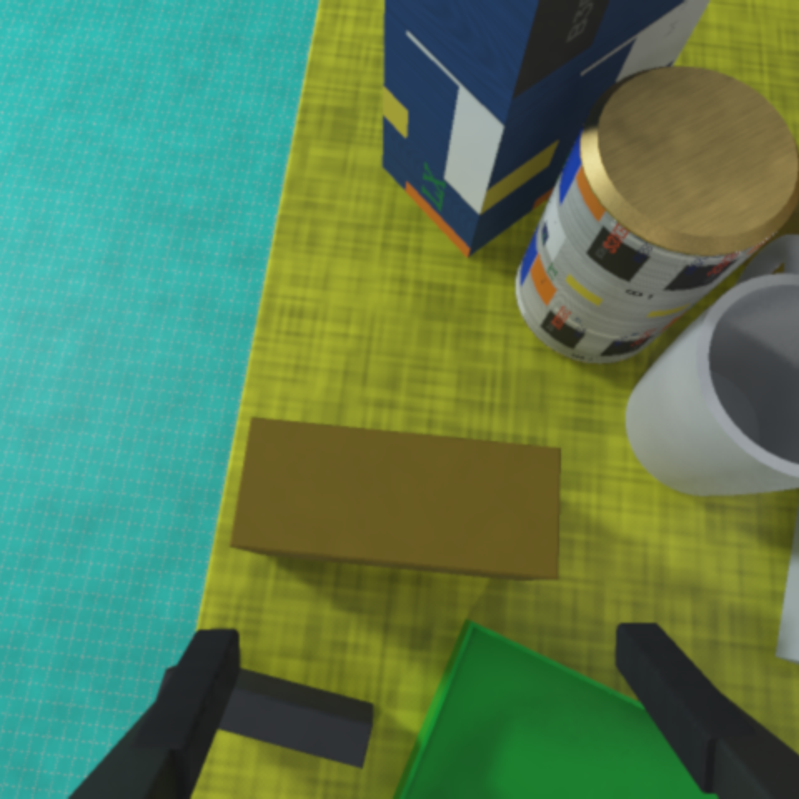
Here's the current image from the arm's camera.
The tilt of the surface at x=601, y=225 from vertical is 0°.
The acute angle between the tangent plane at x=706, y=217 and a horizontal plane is 0°.
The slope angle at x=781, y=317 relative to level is 87°.
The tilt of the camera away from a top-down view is 17°.
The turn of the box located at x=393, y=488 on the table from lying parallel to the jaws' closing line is 6°.
